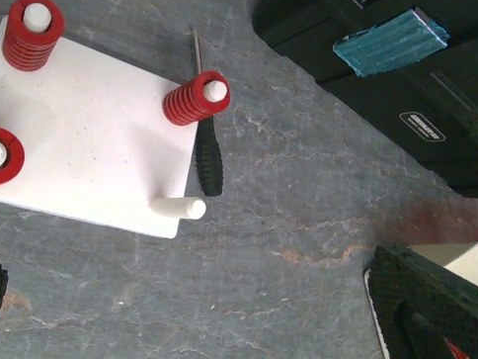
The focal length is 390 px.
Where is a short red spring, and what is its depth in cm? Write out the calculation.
Location: (186, 105)
Endpoints: (189, 82), (204, 117)
Span in pixels = √((204 − 189)² + (117 − 82)²) = 38 px
Physical span ≈ 2.7 cm
Distance = focal length × physical span ÷ span in pixels = 390 × 2.7 ÷ 38 = 27.7 cm
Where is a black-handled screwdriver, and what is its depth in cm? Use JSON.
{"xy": [207, 147], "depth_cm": 32.3}
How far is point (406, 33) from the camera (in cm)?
30.1
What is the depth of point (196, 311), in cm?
30.8
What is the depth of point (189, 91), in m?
0.271
